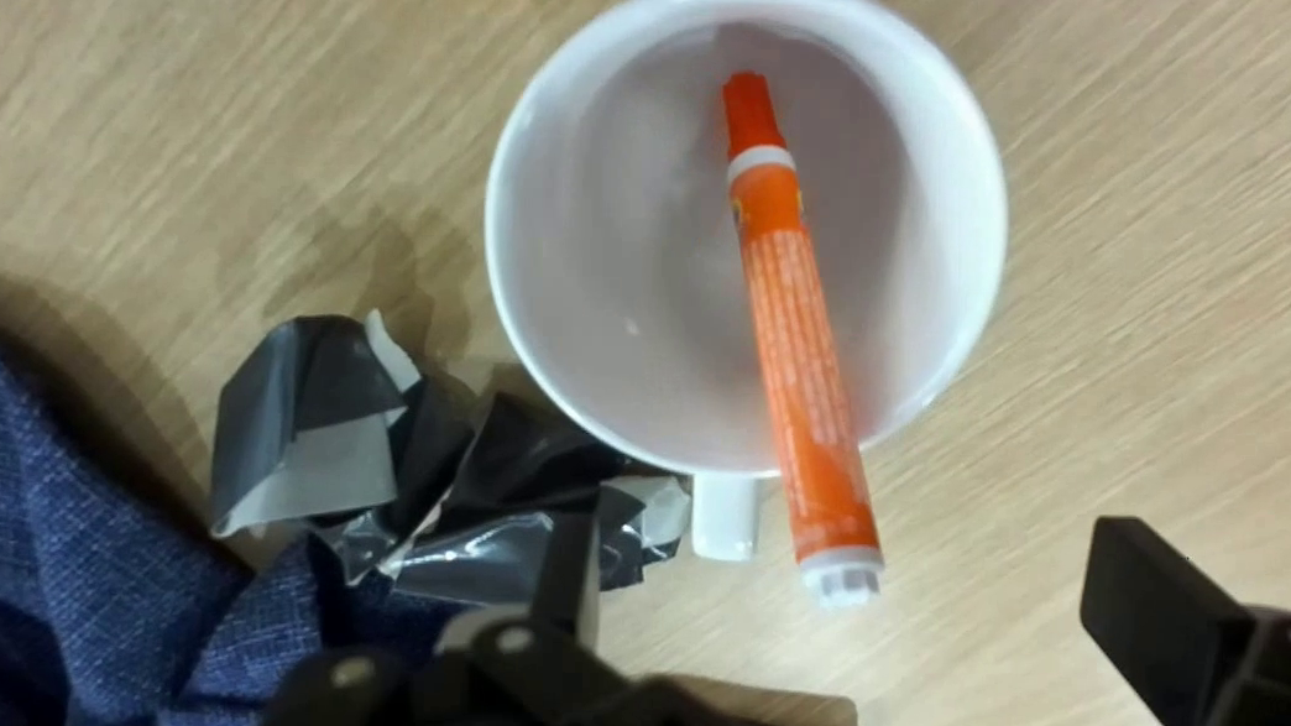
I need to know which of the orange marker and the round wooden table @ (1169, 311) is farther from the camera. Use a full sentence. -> For the orange marker versus the round wooden table, the deeper object is the round wooden table.
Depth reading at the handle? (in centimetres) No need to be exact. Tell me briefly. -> The camera is separated from the handle by 19 centimetres.
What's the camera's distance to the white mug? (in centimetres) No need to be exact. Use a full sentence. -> The estimated depth of the white mug from the camera is 20 centimetres.
